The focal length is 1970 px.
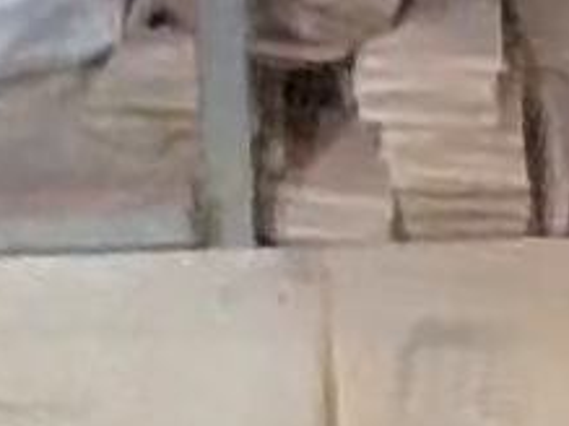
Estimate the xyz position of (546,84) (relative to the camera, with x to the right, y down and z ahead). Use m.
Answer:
(0.159, -0.078, 1.218)

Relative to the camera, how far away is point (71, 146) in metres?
1.052

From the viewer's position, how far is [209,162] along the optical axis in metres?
1.070

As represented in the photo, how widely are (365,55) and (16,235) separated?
0.240 m

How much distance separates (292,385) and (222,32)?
227 mm

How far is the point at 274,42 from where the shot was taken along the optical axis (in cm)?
112.4

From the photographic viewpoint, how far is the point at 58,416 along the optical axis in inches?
37.44

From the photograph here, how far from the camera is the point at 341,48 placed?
1157mm

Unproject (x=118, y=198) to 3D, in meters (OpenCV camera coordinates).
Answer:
(-0.089, -0.008, 1.056)

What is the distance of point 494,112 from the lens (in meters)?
1.135

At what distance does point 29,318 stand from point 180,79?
16.2 cm

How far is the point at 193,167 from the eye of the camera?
1.060 m

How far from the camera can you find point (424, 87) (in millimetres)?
1127

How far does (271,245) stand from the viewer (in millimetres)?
1086

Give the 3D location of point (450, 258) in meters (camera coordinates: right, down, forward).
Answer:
(0.088, 0.024, 1.068)
